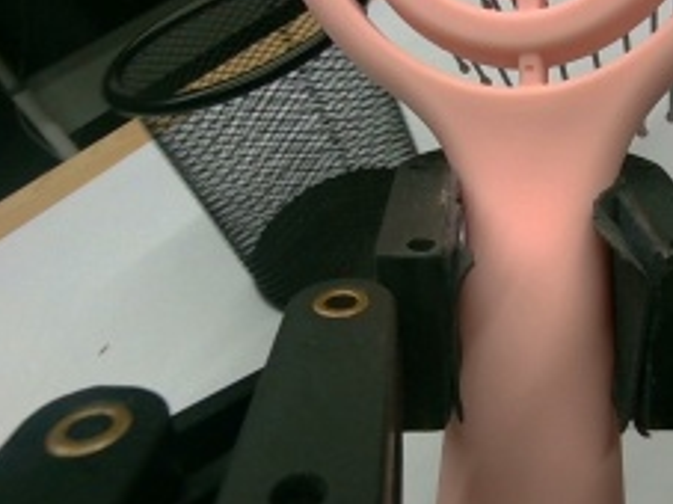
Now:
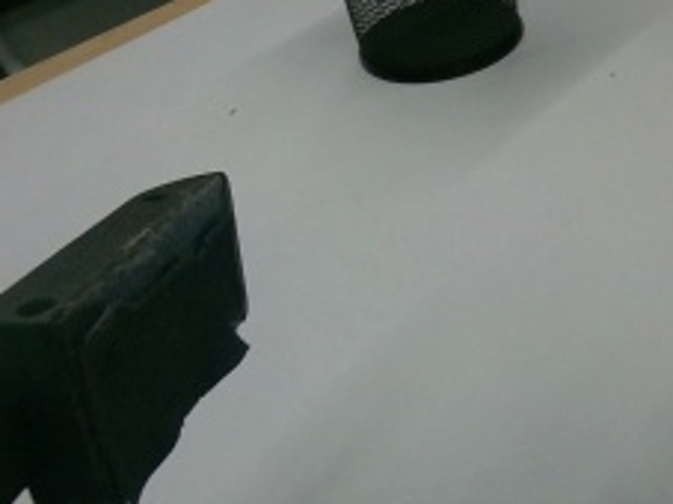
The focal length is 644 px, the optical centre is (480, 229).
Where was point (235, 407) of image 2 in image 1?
out of view
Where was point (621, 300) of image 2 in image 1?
out of view
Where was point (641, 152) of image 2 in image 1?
hidden
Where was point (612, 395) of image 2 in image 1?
out of view
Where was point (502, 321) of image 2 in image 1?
out of view
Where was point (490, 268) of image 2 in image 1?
out of view
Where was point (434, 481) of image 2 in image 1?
out of view
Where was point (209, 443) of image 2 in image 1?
out of view
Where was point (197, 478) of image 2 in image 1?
out of view
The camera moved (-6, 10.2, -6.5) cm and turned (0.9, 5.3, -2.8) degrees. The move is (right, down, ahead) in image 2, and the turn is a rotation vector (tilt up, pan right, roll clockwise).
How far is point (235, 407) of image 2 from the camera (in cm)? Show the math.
Same point in image 1: out of view, so can't triangulate
Estimated depth ≈ 17.6 cm
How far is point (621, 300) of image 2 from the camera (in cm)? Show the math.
Same point in image 1: out of view, so can't triangulate
Estimated depth ≈ 18.4 cm
